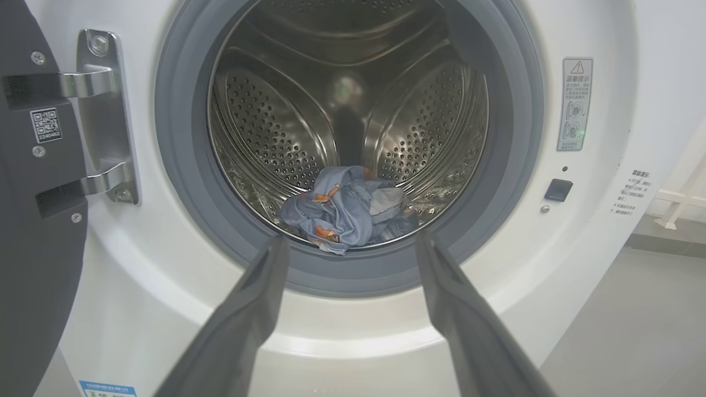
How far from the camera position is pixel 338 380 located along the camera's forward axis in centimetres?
38.7

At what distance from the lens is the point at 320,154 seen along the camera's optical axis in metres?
0.555

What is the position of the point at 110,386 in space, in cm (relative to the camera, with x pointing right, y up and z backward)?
(-29.5, -22.9, -38.6)

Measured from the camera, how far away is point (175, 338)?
341 millimetres

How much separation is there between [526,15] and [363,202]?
27.0 cm

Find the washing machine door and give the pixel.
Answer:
[3,231]

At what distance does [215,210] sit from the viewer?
0.287 meters

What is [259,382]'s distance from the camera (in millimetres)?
384

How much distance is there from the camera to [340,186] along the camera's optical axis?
0.411 m

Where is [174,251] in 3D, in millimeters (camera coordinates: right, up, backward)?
(-170, -51, -305)

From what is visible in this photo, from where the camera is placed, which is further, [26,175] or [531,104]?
[531,104]

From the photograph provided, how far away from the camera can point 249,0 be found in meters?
0.206

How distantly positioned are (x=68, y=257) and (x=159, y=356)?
0.185 meters

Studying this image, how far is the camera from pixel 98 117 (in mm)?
228

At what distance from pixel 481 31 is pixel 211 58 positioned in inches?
7.93

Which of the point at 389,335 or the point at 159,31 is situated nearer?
the point at 159,31

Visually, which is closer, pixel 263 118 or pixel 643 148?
pixel 643 148

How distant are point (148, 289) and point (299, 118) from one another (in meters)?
0.336
